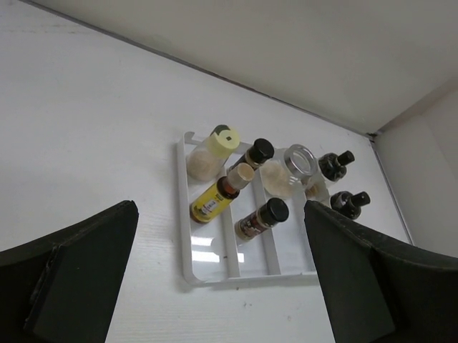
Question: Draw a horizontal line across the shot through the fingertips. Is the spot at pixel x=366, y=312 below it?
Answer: Yes

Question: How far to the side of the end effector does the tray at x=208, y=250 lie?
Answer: 30 mm left

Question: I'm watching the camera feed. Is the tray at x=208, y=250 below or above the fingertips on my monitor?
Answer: Below

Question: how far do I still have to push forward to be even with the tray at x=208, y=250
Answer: Around 110 mm

